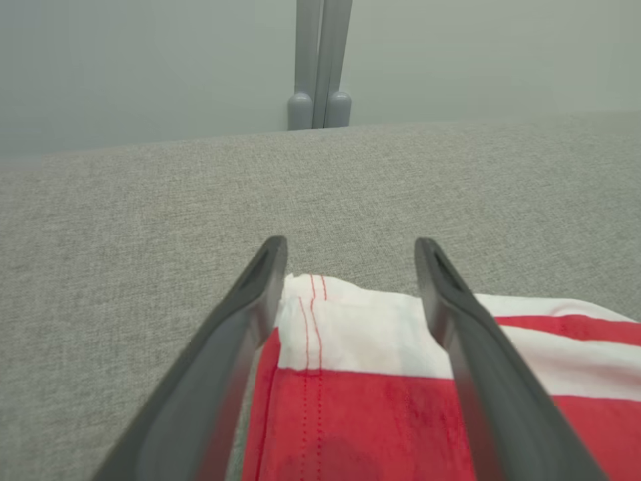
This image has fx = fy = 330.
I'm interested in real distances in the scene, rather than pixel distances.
- point [441, 117] → point [75, 95] length: 59 centimetres
- point [351, 302] depth estimate: 13 centimetres
- viewer distance to point [294, 418]: 11 centimetres
- point [440, 289] depth: 8 centimetres
- sensor-to-point [436, 272] distance: 9 centimetres
- sensor-to-point [75, 95] distance: 43 centimetres
